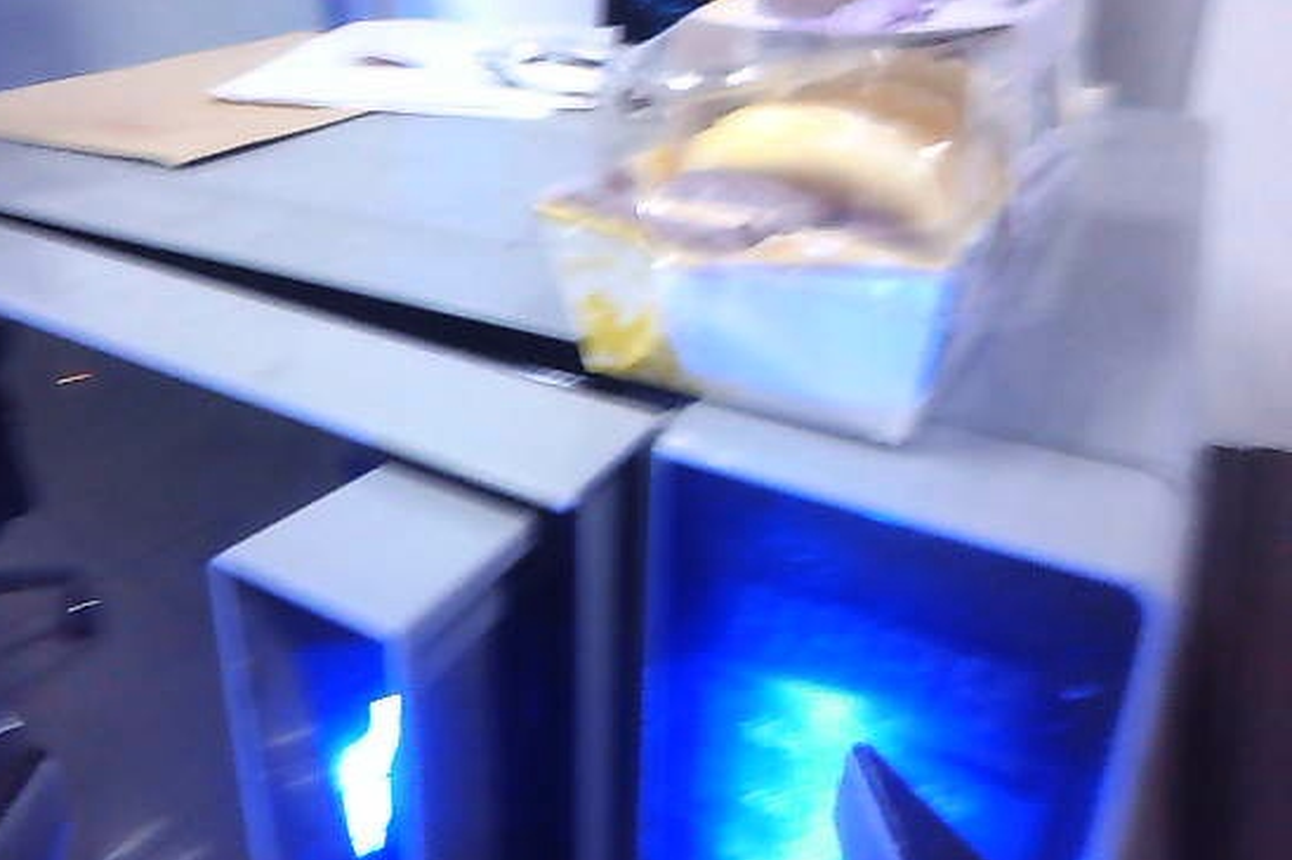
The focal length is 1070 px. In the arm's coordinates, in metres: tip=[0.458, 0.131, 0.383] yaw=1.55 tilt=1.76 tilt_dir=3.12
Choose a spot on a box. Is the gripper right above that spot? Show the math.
Box: pixel (821, 203)
Going straight down, the gripper lands: below the picture
Gap right in the picture: about 0.050 m
Gap up in the picture: about 0.092 m
Picture right, in the arm's axes = (cos(yaw), sin(yaw)) = (cos(1.55), sin(1.55)) = (0.021, 1.000)
Picture up, in the arm's axes = (-sin(yaw), cos(yaw)) = (-1.000, 0.021)
Move = gap right * picture right + gap up * picture up = 0.050 * (0.021, 1.000) + 0.092 * (-1.000, 0.021) = (-0.091, 0.052) m
Goal = tip + move = (0.458, 0.131) + (-0.091, 0.052) = (0.367, 0.183) m
Distance to move = sqrt((-0.091)^2 + 0.052^2) = 0.105 m
Lined up (within 0.02 m)? 0.105 >= 0.02, so no
